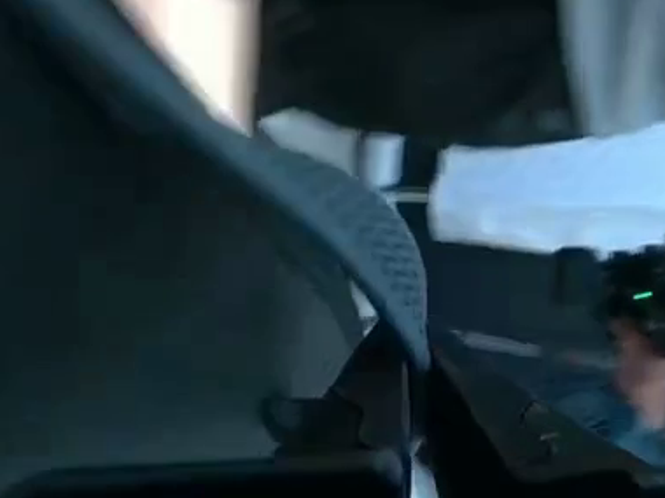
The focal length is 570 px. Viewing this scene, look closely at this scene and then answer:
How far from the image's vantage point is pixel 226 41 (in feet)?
0.670

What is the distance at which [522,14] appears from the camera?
1.396 feet

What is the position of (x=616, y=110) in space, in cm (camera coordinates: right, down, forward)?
(22.0, -10.7, 42.5)

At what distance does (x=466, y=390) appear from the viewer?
75 millimetres

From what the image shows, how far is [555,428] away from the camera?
0.212ft

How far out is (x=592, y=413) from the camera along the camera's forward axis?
35.2cm

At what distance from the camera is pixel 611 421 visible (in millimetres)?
348

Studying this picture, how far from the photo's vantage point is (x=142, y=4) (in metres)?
0.170

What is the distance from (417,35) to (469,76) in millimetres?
52

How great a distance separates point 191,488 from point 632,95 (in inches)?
18.40

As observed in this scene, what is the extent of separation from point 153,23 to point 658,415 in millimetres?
351

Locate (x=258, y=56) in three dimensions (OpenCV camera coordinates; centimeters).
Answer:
(-2.9, -7.5, 22.3)

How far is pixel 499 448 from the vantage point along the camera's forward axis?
0.061 metres

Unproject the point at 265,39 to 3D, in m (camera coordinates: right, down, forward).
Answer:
(-0.026, -0.083, 0.225)

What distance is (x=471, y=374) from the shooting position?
0.264ft
